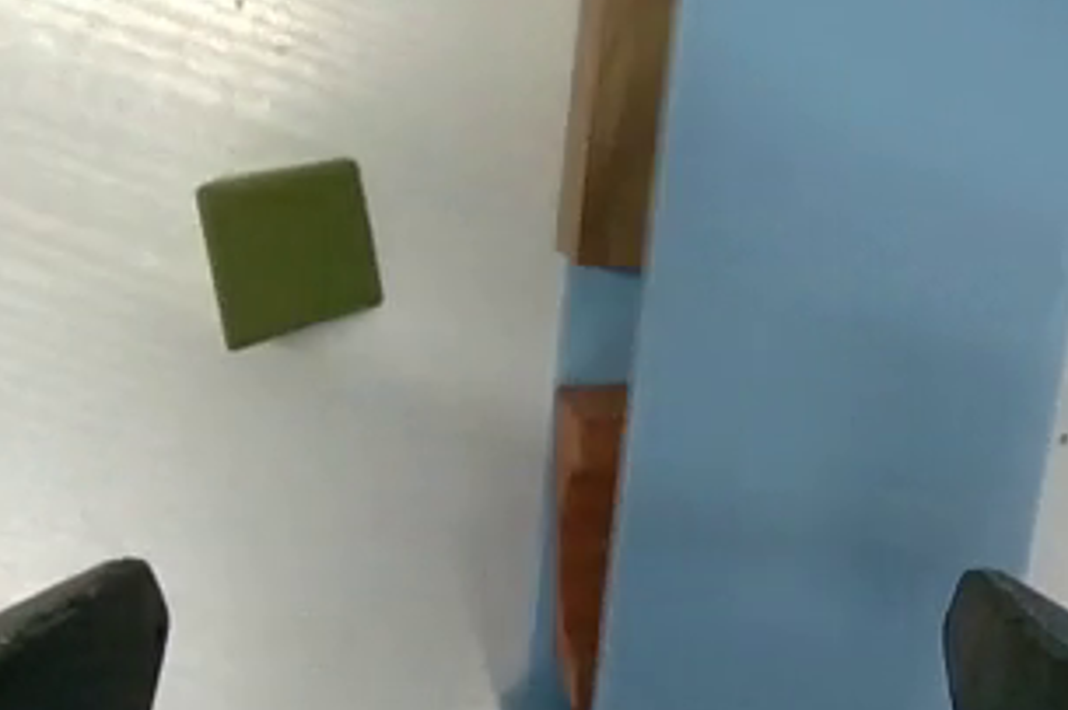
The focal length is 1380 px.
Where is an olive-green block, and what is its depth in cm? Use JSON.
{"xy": [292, 253], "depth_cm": 25.6}
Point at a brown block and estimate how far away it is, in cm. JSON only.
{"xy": [618, 96], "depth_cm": 25.1}
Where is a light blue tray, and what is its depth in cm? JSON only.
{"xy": [852, 365], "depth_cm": 20.6}
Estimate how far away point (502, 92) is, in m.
0.264
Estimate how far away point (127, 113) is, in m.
0.253
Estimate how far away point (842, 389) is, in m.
0.207
